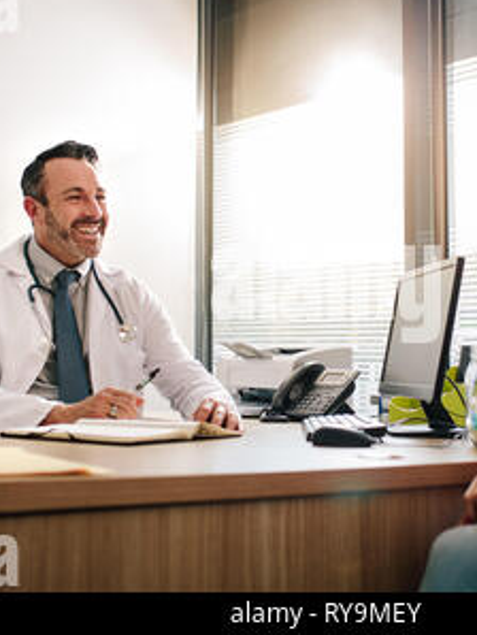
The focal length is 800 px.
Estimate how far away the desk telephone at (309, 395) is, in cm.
222.9
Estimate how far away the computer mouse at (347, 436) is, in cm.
141.2
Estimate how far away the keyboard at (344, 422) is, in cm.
166.0
